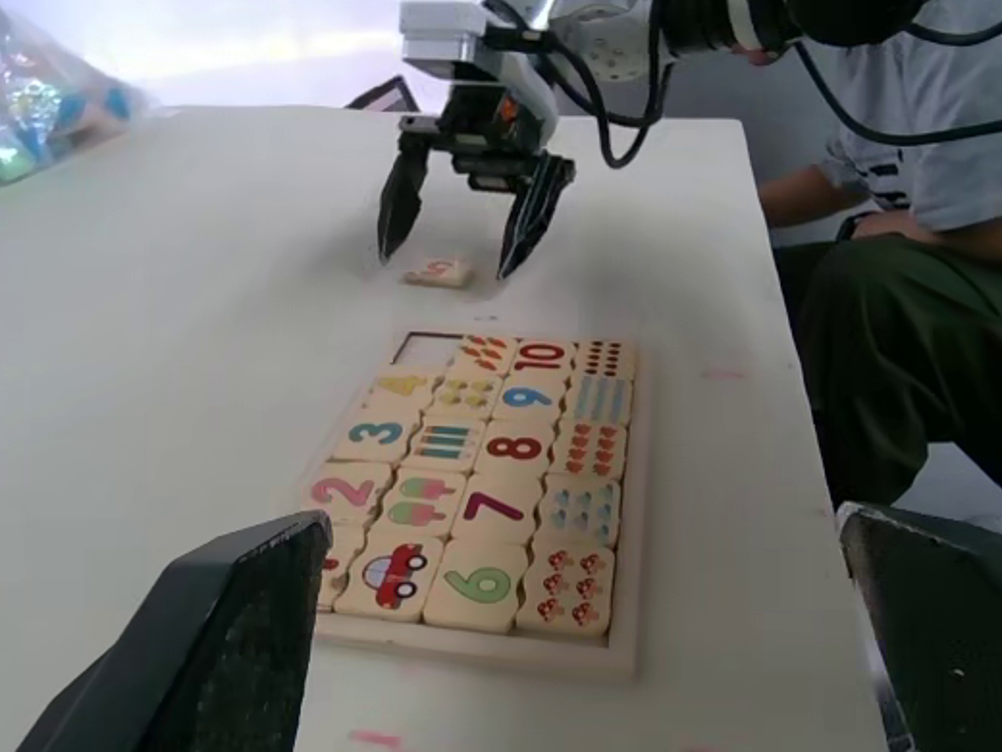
The physical width of the tile located at x=474, y=589 comes out to 1.0 inches.
In this image, the depth of the tile located at x=474, y=589 is roughly 9.5 inches.
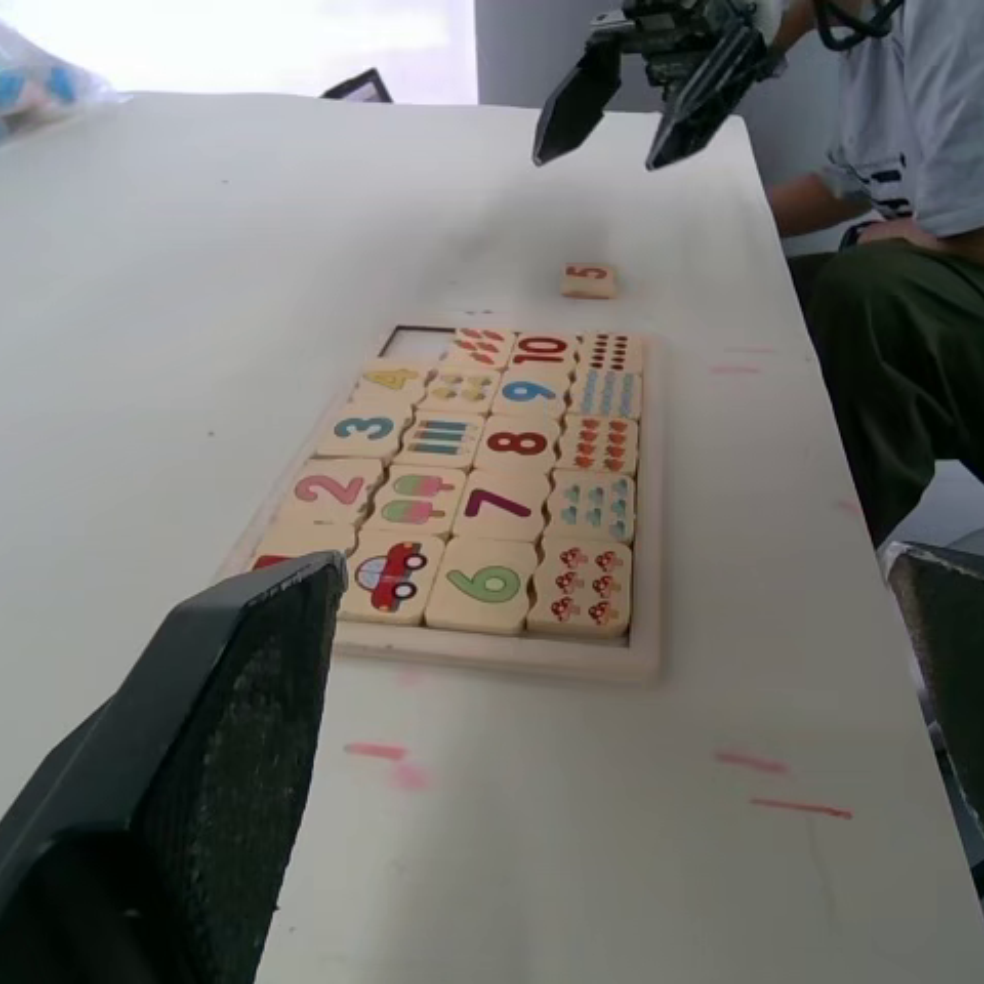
In this image, the depth of the tile located at x=482, y=589 is roughly 9.2 inches.
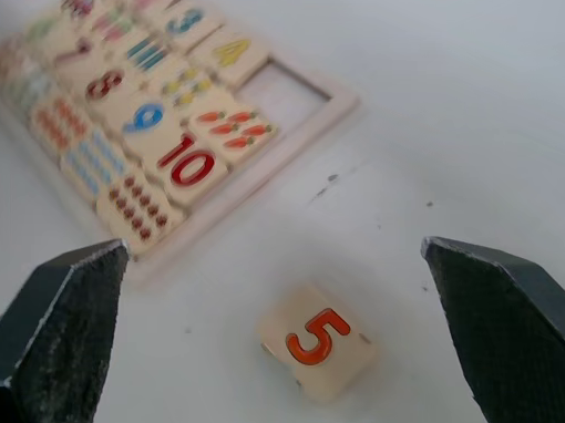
In this image, the depth of the tile located at x=311, y=332 is roughly 6.0 inches.
